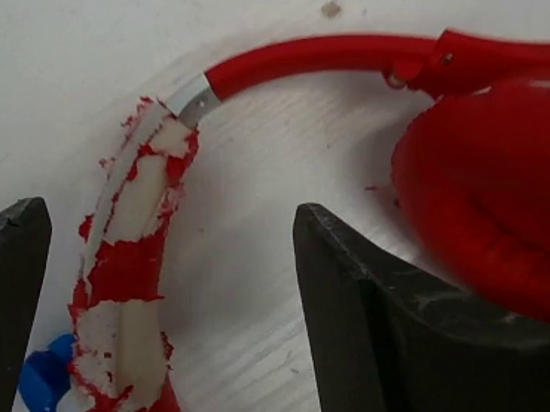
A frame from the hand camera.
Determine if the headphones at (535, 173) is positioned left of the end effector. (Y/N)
N.
